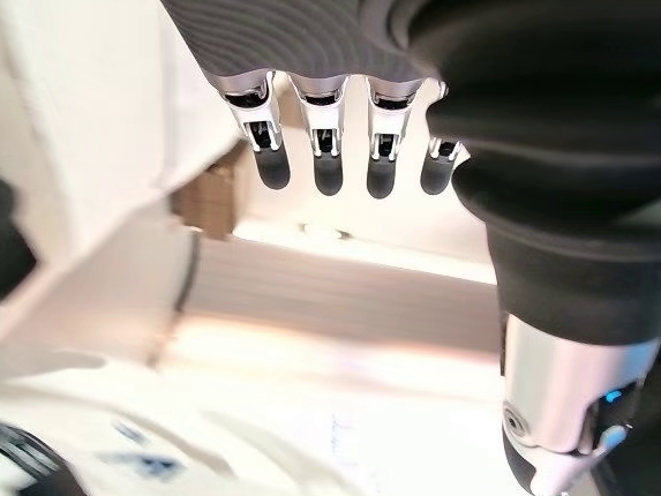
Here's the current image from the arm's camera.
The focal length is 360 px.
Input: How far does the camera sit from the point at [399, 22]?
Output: 6.3 centimeters
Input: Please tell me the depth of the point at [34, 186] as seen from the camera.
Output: 53.6 centimeters
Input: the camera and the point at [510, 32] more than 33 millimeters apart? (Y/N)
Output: Y
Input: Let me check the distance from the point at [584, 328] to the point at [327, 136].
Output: 12.9 centimeters
